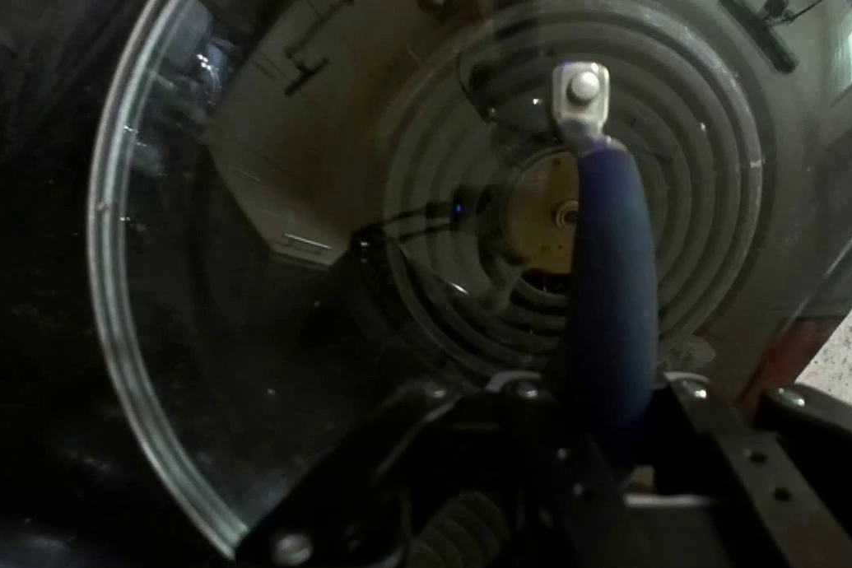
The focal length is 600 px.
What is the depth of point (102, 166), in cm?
18.9
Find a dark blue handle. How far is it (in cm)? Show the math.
Location: (616, 272)
Edge pixels: (571, 265), (654, 262)
Size in pixels = √((654 − 571)² + (265 − 262)²) = 83 px
True size ≈ 1.6 cm
Depth = focal length × true size / size in pixels = 600 × 1.6 / 83 = 11.6 cm
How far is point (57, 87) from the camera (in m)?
0.254
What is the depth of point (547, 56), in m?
0.258
